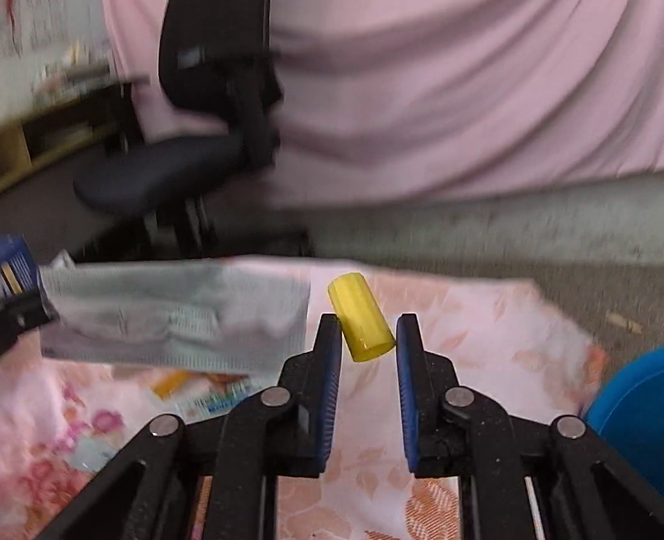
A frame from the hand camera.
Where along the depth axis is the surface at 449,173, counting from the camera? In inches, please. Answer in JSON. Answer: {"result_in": 34.9}
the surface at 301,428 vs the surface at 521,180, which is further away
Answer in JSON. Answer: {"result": "surface at 521,180"}
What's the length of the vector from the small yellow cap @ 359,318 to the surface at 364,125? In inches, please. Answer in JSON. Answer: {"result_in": 34.0}
